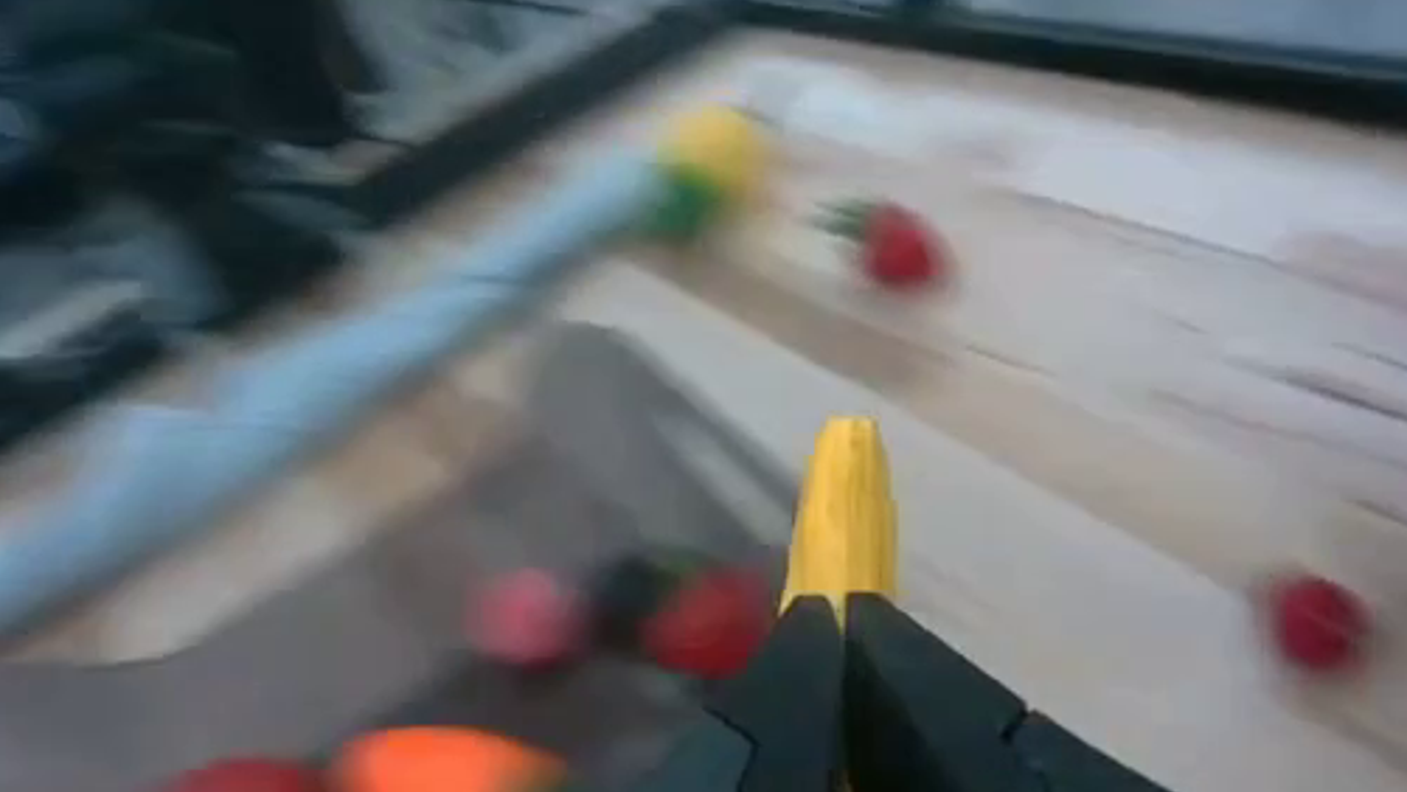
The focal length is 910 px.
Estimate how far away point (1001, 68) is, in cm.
47.9
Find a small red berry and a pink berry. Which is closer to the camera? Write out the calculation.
Small red berry: pixel (1318, 619), depth ≈ 21.0 cm
Pink berry: pixel (526, 608), depth ≈ 26.7 cm
Compare the depths: 21.0 < 26.7
Closer to the camera: small red berry
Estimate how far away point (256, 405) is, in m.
0.394
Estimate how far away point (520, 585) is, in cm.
27.1
